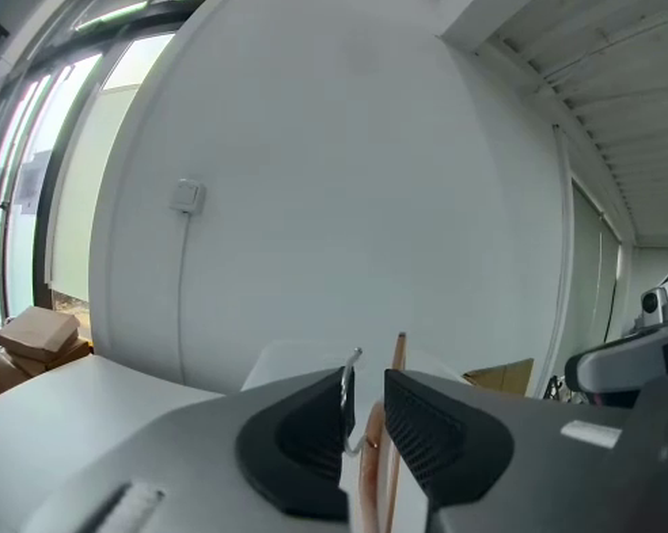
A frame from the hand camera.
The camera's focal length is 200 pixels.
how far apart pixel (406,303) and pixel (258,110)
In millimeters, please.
810mm

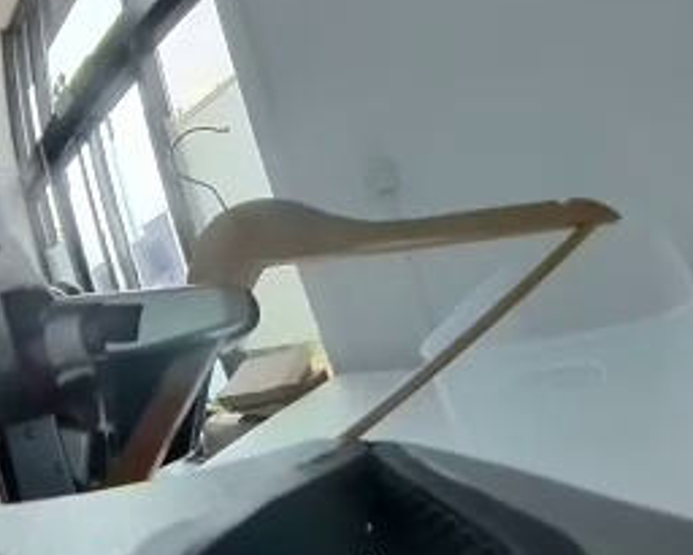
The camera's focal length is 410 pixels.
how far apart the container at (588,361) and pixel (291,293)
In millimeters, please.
1575mm

